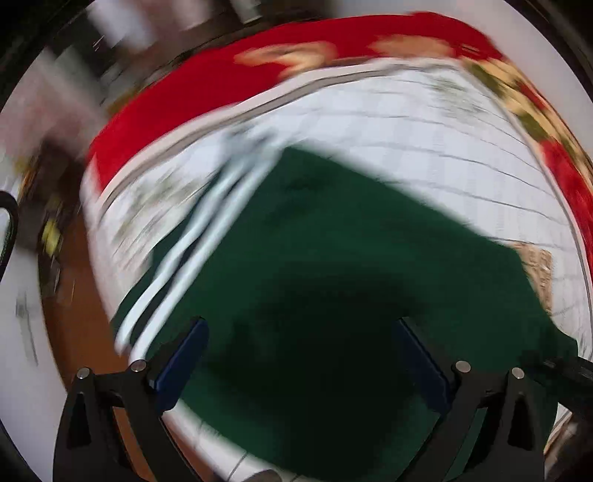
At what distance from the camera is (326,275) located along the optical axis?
17.9 centimetres

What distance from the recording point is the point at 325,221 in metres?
0.194

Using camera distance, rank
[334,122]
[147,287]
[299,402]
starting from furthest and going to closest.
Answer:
[334,122], [147,287], [299,402]

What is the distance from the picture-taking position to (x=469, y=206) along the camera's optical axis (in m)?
0.194

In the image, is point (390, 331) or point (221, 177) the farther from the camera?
point (221, 177)

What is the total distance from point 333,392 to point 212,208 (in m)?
0.194

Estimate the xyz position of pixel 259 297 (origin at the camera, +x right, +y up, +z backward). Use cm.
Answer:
(-3.2, -3.7, -17.8)

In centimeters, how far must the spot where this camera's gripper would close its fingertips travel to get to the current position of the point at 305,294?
4.6

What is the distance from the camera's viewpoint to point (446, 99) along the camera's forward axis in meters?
0.240

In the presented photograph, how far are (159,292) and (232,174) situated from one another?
0.137 metres

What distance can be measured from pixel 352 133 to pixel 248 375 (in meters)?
0.258

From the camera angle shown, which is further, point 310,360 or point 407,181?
point 407,181

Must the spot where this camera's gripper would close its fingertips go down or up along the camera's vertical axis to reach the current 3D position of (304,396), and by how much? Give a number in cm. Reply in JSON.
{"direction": "down", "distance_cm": 7.9}

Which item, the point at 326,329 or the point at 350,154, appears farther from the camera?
the point at 350,154

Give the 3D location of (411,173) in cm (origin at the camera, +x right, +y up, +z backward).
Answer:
(11.9, 8.1, -20.7)

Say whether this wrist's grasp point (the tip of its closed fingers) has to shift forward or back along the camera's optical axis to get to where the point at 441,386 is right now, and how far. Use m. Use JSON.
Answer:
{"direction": "back", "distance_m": 0.073}

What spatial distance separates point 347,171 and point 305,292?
123 mm

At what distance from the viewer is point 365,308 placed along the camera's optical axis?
0.559 ft

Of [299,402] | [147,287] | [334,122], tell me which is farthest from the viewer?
[334,122]

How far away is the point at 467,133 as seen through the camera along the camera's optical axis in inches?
8.77

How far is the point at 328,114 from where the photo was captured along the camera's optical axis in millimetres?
231

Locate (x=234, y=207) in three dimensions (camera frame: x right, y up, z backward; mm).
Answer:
(-61, 41, -204)

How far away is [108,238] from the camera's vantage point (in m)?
0.203

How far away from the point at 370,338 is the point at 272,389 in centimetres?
8.8

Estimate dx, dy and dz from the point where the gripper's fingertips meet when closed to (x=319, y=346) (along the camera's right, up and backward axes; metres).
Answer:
(0.016, -0.039, -0.032)

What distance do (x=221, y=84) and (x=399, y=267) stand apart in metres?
0.326

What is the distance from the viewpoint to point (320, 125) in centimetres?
22.7
